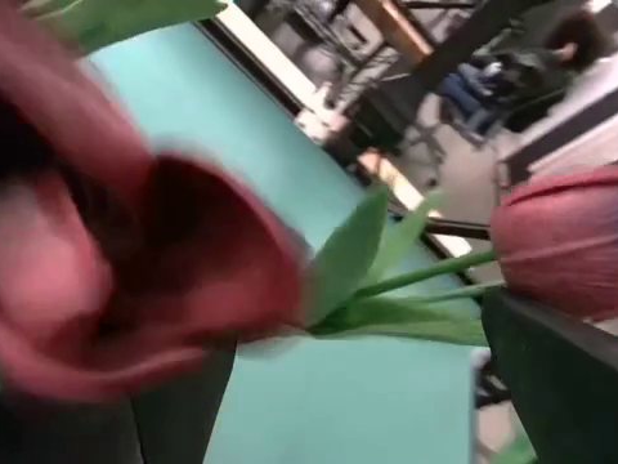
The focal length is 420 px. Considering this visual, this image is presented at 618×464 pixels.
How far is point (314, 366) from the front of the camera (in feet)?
1.454

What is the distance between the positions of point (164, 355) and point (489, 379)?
2.587ft

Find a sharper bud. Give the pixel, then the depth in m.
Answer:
(616, 239), 0.087 m

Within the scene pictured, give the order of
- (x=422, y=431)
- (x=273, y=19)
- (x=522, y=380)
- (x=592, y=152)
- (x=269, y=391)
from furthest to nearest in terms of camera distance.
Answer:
(x=592, y=152) → (x=273, y=19) → (x=422, y=431) → (x=269, y=391) → (x=522, y=380)

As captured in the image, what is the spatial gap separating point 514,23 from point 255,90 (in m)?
0.354

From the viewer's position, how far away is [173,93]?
50.8 cm

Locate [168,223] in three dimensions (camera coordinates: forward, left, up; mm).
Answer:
(80, 26, 2)

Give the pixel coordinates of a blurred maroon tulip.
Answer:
(107,258)

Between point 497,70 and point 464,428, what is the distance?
1441 mm

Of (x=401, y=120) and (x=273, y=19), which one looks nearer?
(x=401, y=120)

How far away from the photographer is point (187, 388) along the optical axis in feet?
0.245

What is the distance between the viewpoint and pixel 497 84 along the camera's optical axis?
5.207 feet

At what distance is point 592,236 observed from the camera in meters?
0.089

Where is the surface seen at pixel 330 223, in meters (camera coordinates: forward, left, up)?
(0.578, -0.030, 0.011)

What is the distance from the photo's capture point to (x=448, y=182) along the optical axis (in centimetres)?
334.7

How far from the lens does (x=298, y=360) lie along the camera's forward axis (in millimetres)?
434

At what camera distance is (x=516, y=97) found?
161.2 centimetres

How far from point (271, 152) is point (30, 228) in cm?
51.6

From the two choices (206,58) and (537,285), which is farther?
(206,58)
